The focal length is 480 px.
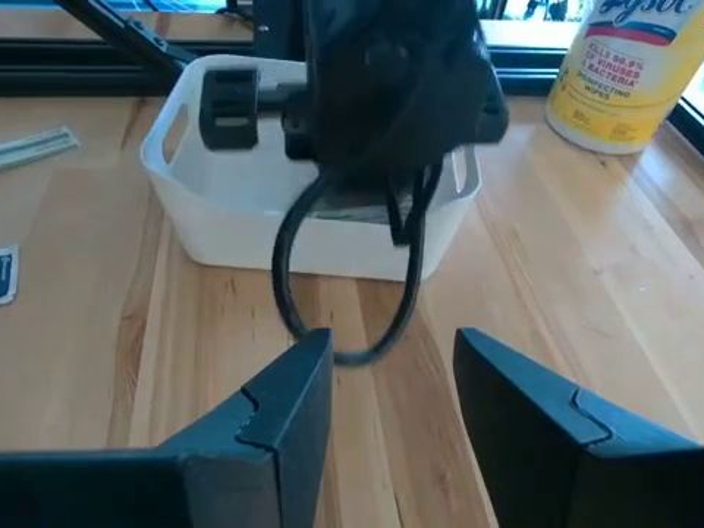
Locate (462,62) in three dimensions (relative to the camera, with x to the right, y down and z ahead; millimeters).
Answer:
(37, -68, 160)

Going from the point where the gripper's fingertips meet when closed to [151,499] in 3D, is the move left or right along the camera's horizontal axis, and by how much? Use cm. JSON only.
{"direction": "left", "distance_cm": 2.7}

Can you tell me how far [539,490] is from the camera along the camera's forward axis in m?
0.068

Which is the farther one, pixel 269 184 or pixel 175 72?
pixel 175 72

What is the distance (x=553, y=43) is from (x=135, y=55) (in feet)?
1.514

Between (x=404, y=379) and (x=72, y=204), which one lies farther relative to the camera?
(x=72, y=204)

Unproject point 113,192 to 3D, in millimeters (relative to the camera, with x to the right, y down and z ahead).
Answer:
(-180, -54, 360)

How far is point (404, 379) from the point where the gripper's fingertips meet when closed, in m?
0.177

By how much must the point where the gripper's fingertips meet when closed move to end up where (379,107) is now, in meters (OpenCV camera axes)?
(-0.002, -0.075, 0.061)

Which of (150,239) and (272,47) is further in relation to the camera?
(272,47)

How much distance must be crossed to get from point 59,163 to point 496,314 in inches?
13.88

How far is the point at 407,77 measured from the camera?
160 mm

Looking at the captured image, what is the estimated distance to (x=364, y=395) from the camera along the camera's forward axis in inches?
10.63

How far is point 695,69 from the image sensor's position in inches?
15.30

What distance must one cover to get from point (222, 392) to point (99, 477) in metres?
0.241

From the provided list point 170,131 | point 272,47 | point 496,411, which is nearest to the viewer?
point 496,411

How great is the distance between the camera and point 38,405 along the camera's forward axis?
25.1cm

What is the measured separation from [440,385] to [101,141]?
33.7 centimetres

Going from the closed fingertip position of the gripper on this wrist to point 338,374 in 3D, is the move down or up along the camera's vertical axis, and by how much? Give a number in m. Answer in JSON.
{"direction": "down", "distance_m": 0.045}

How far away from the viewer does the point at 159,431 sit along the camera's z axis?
0.247 m

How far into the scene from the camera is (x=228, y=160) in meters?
0.387

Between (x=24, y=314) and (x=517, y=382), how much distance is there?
30.7 cm

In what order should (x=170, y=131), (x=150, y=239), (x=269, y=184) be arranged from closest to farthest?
(x=150, y=239), (x=269, y=184), (x=170, y=131)

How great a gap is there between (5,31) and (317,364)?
1.985 feet

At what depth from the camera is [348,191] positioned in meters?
0.228

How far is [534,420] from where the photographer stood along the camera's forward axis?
6.8cm

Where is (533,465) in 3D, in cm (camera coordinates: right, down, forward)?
(2.6, 2.9, 6.9)
